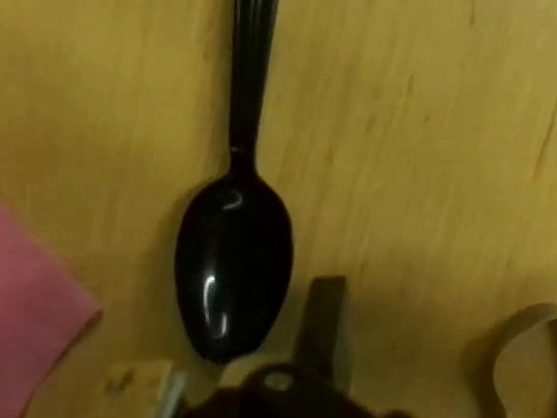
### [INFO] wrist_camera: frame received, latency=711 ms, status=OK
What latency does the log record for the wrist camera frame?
The recorded latency is 711 ms.

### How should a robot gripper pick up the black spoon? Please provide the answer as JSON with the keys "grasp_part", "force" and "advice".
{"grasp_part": "handle", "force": "gentle", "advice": "Close the jaws across the ridged handle, as the smooth, glossy bowl may slip."}

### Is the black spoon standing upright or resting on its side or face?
Not upright; lying down

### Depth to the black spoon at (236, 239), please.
0.238 m

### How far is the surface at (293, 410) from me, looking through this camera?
0.109 m

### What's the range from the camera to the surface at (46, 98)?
0.252 m

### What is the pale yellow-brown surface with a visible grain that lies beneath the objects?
It is a wooden tabletop.

